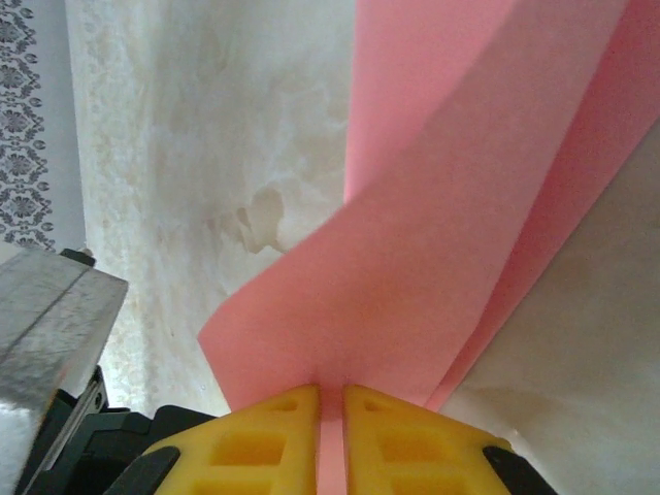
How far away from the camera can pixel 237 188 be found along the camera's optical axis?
184 millimetres

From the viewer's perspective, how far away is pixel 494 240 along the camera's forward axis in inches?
3.47

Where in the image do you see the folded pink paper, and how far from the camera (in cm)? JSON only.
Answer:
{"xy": [443, 258], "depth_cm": 9.4}

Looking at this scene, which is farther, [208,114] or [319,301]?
[208,114]

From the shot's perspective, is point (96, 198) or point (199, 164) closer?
point (199, 164)

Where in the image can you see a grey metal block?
[52,320]

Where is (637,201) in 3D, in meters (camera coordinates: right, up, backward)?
(0.052, 0.008, -0.067)

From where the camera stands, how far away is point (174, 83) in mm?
238

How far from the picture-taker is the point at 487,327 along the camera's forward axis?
0.303ft

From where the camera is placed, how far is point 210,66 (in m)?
0.196

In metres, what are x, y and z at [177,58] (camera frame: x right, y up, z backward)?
(-0.087, 0.111, -0.230)

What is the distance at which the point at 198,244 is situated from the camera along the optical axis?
0.229 metres

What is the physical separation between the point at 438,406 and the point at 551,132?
7.0cm

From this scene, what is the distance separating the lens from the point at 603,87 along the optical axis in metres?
0.070

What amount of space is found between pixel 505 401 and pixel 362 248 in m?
0.047

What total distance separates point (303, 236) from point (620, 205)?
98 mm

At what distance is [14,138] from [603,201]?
71.7cm

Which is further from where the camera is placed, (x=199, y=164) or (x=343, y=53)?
(x=199, y=164)

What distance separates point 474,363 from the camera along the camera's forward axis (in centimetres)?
9.6
